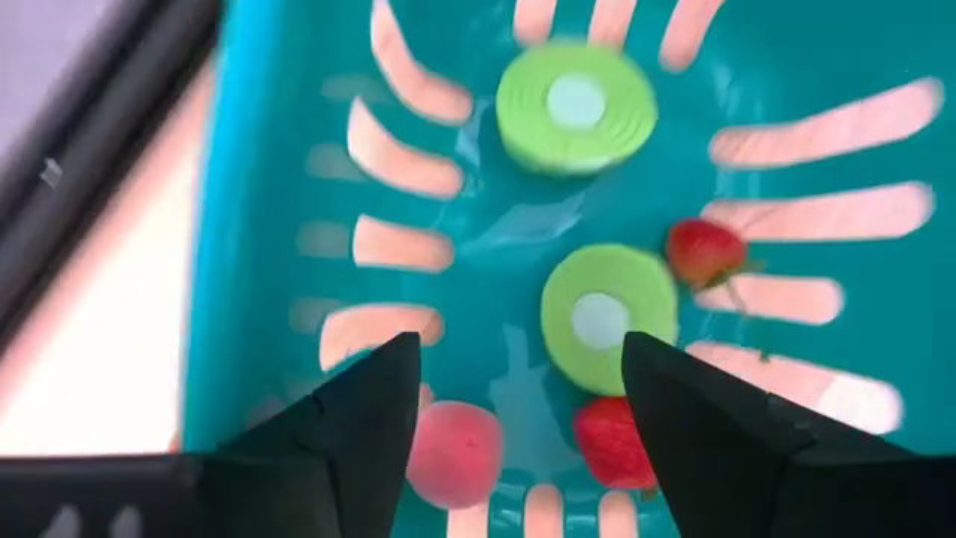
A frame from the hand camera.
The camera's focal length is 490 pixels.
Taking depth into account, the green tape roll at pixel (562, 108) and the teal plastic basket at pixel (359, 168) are 66 millimetres apart.
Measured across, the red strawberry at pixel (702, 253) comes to 25 millimetres.
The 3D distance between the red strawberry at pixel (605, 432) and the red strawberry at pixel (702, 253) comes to 69 millimetres.
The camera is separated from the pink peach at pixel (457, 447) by 142 millimetres.
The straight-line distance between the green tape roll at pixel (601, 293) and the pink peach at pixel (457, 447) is 63 millimetres.
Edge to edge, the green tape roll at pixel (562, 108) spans 50 millimetres.
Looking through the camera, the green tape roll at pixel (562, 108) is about 148 millimetres away.
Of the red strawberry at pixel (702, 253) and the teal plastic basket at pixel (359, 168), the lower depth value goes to the teal plastic basket.
